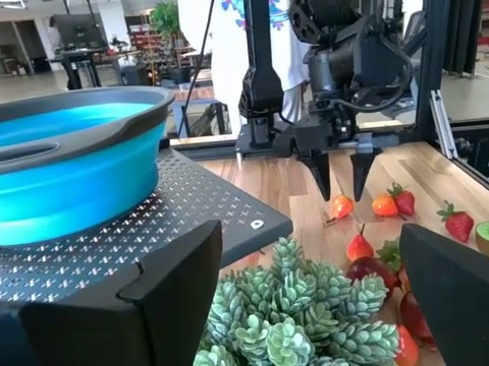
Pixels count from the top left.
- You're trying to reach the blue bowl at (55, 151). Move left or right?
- Left!
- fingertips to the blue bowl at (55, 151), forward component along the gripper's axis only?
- 6.8cm ahead.
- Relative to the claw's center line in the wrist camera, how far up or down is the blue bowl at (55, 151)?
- Around 1.4cm up, I think.
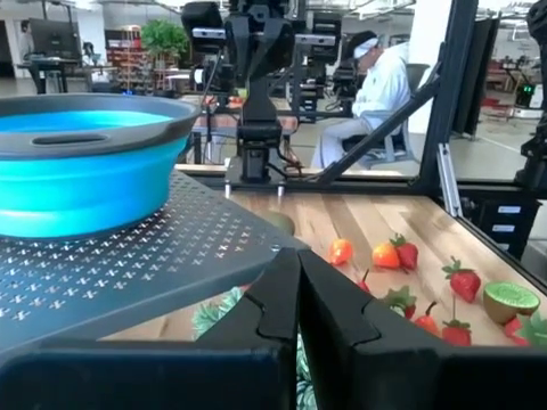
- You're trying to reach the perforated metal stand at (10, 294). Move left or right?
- Left!
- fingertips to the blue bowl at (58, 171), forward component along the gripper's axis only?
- 11.0cm ahead.
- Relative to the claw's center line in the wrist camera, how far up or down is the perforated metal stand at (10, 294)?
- Around 6.0cm down, I think.
